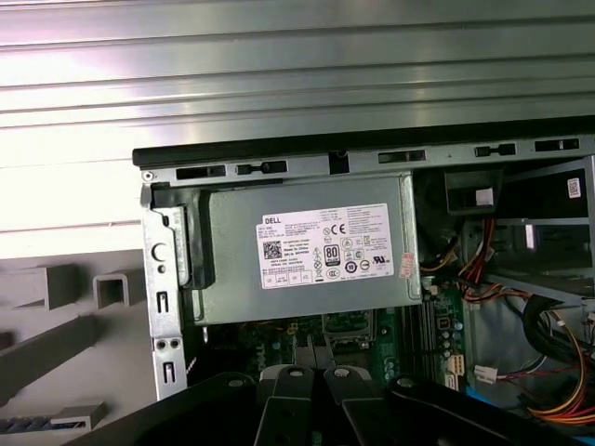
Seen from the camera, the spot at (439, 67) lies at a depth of 37.4 cm.
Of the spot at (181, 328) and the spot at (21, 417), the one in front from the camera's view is the spot at (181, 328).
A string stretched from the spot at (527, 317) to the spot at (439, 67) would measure 25.6 cm.
